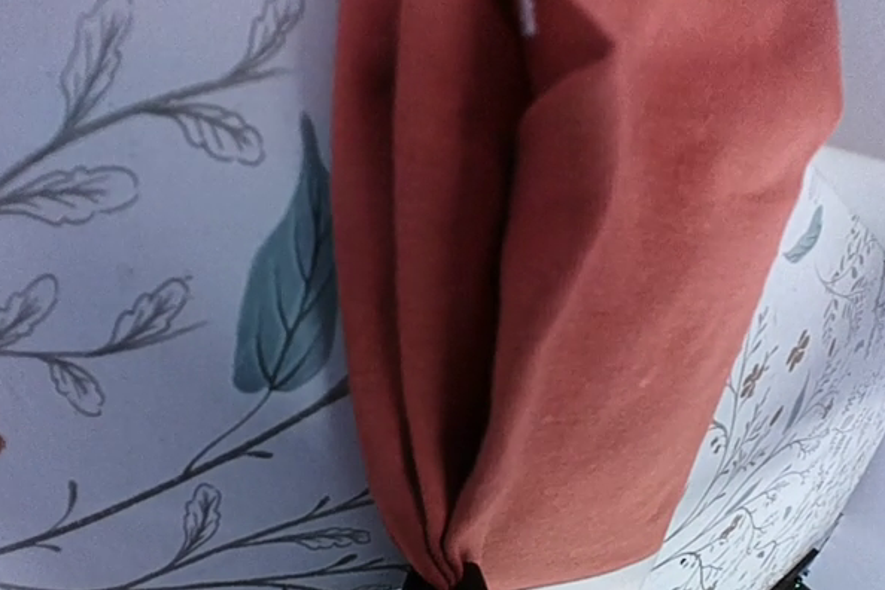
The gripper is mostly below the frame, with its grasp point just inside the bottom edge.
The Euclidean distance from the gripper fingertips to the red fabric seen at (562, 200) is 76 mm.
